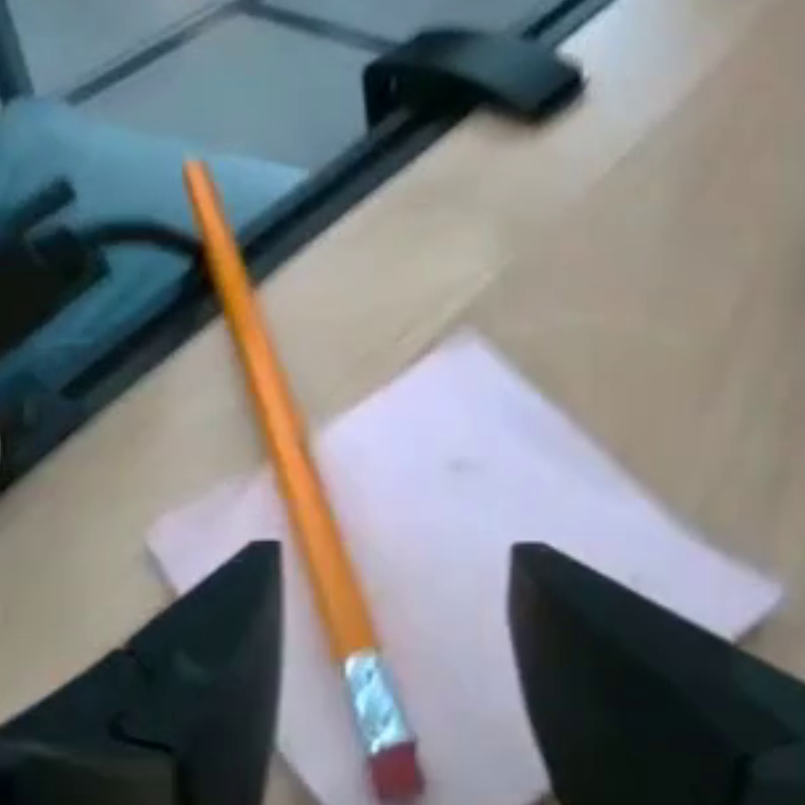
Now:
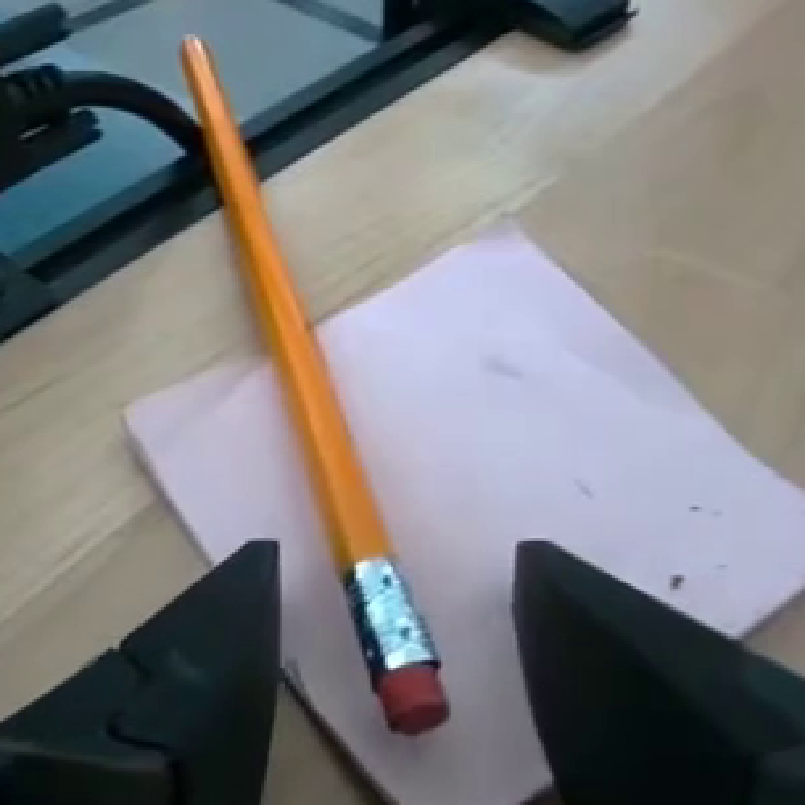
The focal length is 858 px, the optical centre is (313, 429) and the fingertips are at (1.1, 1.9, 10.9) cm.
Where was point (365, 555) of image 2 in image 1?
[353, 650]
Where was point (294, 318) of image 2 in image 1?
[289, 431]
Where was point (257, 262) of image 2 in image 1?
[254, 373]
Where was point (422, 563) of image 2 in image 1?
[402, 655]
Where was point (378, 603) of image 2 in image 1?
[364, 694]
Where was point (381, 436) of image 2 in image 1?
[367, 535]
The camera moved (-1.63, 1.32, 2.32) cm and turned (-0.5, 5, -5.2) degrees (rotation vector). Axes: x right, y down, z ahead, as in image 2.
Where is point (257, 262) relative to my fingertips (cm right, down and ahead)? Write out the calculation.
In image 1: (254, 373)
Lens distortion: small
With the camera's turn undone = (254, 373) rotated by (0.5, -5, 5.2) degrees = (184, 356)
Parallax in y = 356 − 262 = 94 px
Pixels from centre = 356 − 429 = -73 px
Depth = (focal length × move down − pixels from centre × move ahead) / parallax = (858 × 1.32 − (-73) × 2.32) / 94 = (1132.56 − (-169.36)) / 94 = 1301.92 / 94 = 13.9 cm
Right of the camera = (x − centre x) × depth / focal length = (257 − 313) × 13.9 / 858 = -0.9 cm
Down from the camera = (y − centre y) × depth / focal length = (262 − 429) × 13.9 / 858 = -2.7 cm
From the fingertips = (right, down, depth) − fingertips = (-0.9, -2.7, 13.9) − (1.1, 1.9, 10.9) = (-2.0, -4.6, 3.0) cm
Would closing now pinch that exact spot? no
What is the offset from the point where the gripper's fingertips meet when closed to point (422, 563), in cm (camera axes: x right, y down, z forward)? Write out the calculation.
In image 1: (402, 655)
Lens distortion: small
With the camera's turn undone = (402, 655) rotated by (0.5, -5, 5.2) degrees = (306, 650)
Parallax in x = 306 − 422 = -116 px
Pixels from centre = 306 − 313 = -7 px
Depth = (focal length × move right − pixels from centre × move ahead) / parallax = (858 × (-1.63) − (-7) × 2.32) / (-116) = (-1398.54 − (-16.24)) / (-116) = -1382.3 / (-116) = 11.9 cm
Right of the camera = (x − centre x) × depth / focal length = (422 − 313) × 11.9 / 858 = 1.5 cm
Down from the camera = (y − centre y) × depth / focal length = (563 − 429) × 11.9 / 858 = 1.9 cm
From the fingertips = (right, down, depth) − fingertips = (1.5, 1.9, 11.9) − (1.1, 1.9, 10.9) = (0.4, 0.0, 1.0) cm
Would closing now pinch that exact spot? maybe
